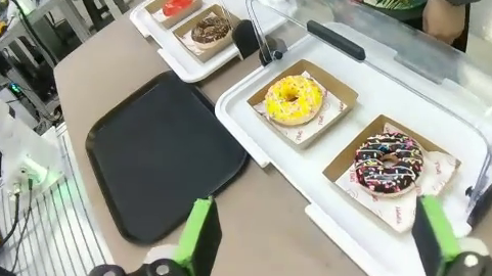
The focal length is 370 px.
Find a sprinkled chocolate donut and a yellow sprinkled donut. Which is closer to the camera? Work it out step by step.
Sprinkled chocolate donut: pixel (391, 178), depth ~ 44.4 cm
Yellow sprinkled donut: pixel (294, 101), depth ~ 58.1 cm
Comparison: 44.4 < 58.1
Answer: sprinkled chocolate donut
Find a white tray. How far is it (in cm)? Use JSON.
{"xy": [385, 253], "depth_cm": 40.7}
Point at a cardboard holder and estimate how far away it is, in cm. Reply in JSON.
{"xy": [323, 81], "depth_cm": 59.8}
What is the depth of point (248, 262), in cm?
47.9
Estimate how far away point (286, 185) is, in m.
0.536
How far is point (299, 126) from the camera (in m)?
0.557
